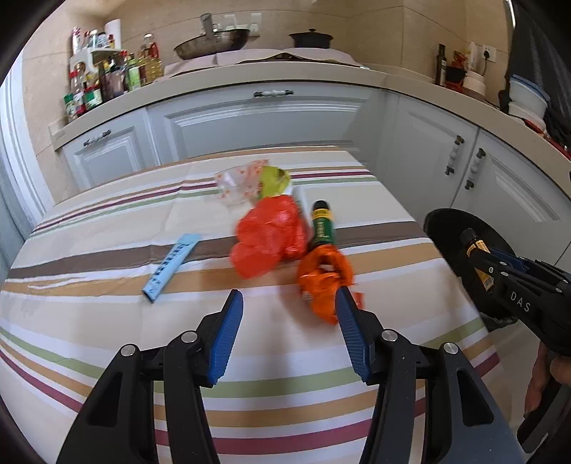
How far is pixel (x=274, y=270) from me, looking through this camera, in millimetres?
188 mm
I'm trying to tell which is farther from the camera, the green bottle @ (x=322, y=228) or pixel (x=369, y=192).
pixel (x=369, y=192)
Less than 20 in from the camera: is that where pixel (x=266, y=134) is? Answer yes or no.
no
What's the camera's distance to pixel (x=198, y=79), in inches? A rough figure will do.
18 in
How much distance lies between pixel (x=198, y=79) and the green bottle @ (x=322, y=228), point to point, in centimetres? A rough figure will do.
58 cm
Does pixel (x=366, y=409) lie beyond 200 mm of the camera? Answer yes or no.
no
